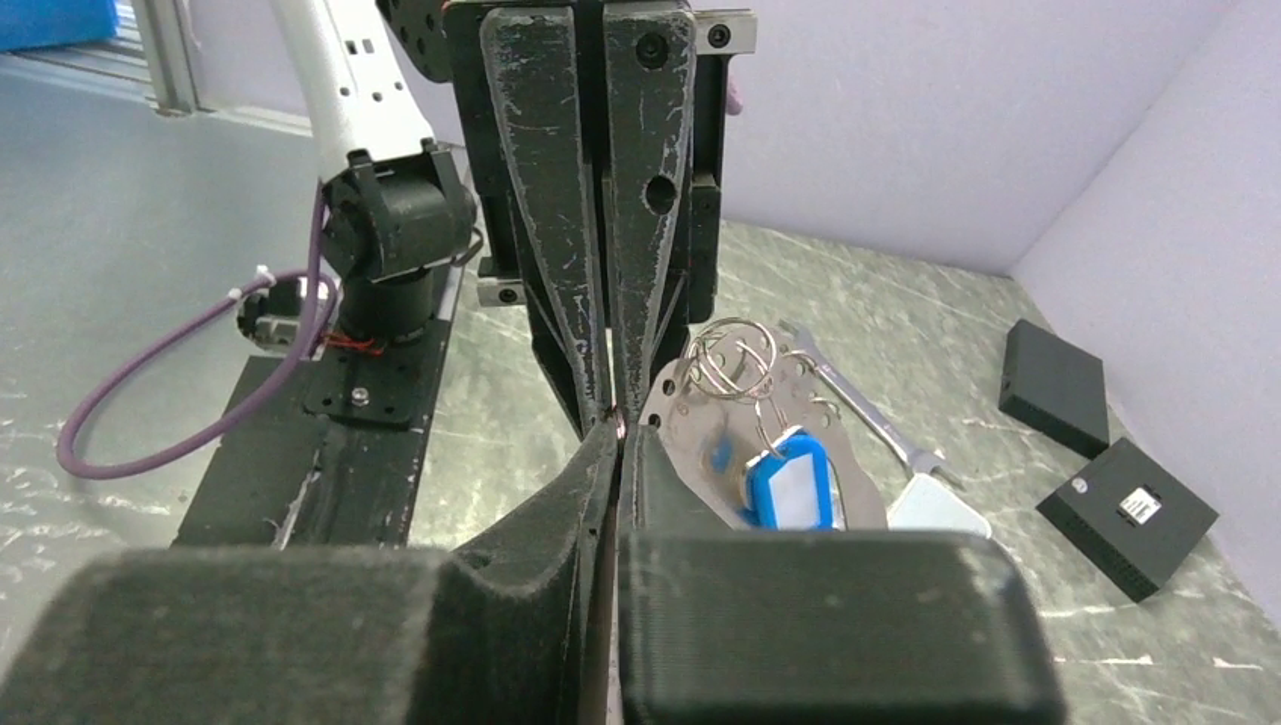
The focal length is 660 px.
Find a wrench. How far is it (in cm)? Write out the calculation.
Pixel: (922, 461)
Endpoints: (778, 323), (934, 472)
Size in the image = sqrt((934 - 778)^2 + (472 - 323)^2) = 216 px
Actual size: about 20.0 cm
Depth = focal length * actual size / size in the image = 660 * 20.0 / 216 = 61.1 cm
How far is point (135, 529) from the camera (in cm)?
35.6
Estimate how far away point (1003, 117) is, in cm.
74.1
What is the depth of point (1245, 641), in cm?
53.0
